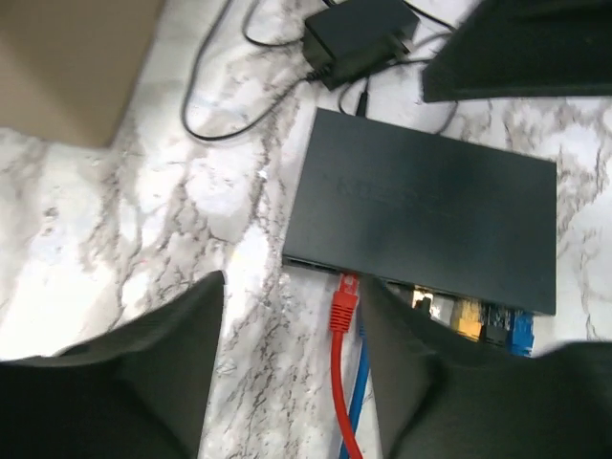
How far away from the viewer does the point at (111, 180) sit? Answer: 240 millimeters
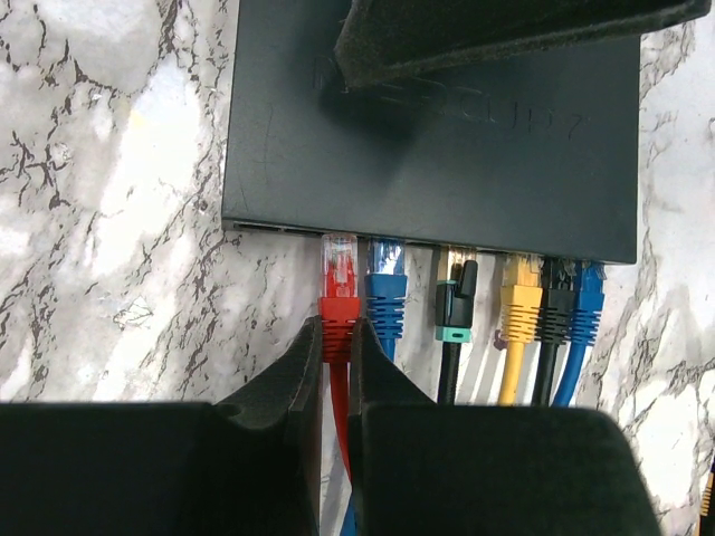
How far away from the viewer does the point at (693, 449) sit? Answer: 216 millimeters
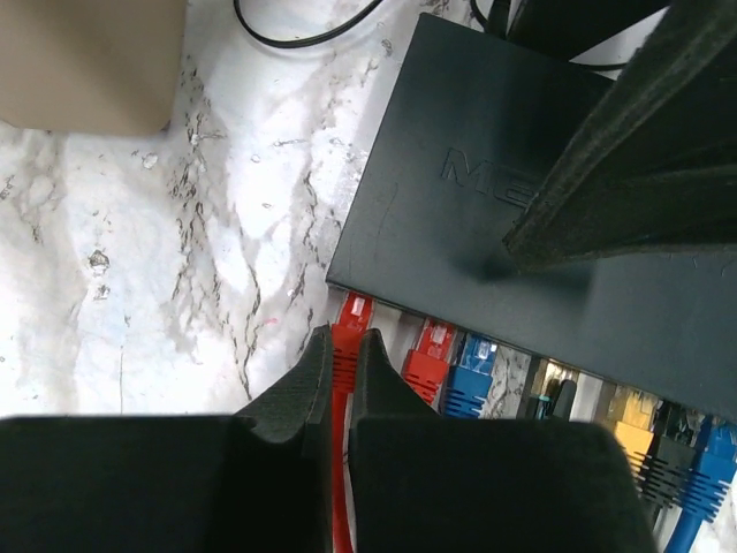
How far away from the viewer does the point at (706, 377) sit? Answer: 142 millimeters
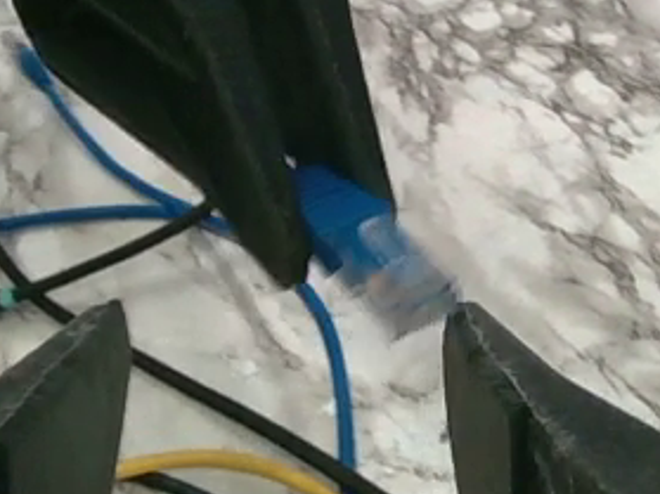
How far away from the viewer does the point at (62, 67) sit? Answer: 181 millimeters
